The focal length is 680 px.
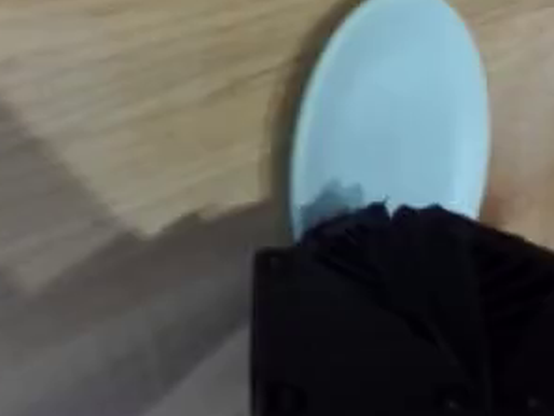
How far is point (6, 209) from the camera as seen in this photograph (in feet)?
0.447

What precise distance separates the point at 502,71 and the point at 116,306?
20.3 cm

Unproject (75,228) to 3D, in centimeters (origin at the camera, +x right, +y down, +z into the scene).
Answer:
(-4.5, 0.5, 14.9)

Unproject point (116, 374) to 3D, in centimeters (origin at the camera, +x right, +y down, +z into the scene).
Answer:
(-3.9, 4.0, 16.4)

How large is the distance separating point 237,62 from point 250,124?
17mm

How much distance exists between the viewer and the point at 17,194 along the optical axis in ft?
0.451

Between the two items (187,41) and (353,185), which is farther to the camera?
(353,185)

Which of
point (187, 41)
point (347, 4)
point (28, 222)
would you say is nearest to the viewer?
point (28, 222)

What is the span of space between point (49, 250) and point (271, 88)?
0.077 metres

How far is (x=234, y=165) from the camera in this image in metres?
0.183

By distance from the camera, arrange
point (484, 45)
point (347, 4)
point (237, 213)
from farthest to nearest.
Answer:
1. point (484, 45)
2. point (347, 4)
3. point (237, 213)

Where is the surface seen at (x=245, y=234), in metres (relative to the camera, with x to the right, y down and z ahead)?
(-0.009, 0.007, 0.190)

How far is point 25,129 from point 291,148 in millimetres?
83

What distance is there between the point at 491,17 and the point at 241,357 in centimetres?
17.4

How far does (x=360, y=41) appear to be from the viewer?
0.203 metres

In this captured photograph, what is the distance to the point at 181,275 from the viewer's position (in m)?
0.175

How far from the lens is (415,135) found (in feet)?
0.777

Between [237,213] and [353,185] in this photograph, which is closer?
[237,213]

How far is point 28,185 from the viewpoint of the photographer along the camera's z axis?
0.456ft

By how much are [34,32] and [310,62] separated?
8.9cm

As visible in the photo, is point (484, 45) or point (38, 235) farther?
point (484, 45)

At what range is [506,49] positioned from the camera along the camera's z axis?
291mm

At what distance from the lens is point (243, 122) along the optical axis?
0.599 feet
